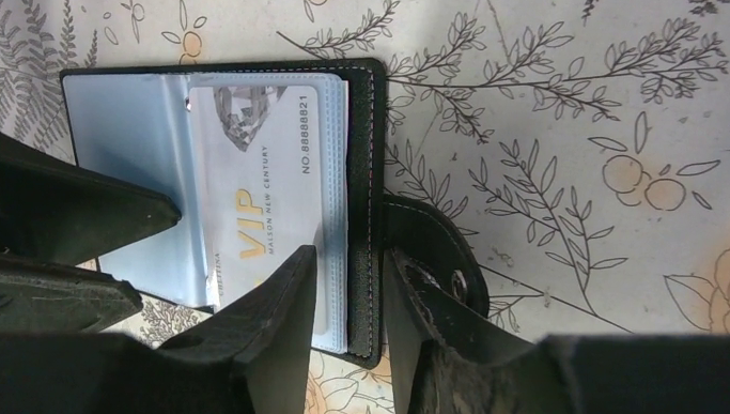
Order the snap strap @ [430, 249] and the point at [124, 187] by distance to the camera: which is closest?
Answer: The snap strap @ [430, 249].
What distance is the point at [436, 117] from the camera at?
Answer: About 5.3 inches.
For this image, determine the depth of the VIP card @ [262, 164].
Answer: About 6.2 inches.
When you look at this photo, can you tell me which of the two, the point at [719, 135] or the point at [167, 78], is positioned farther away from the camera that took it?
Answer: The point at [167, 78].
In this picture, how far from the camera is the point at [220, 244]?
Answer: About 7.0 inches.
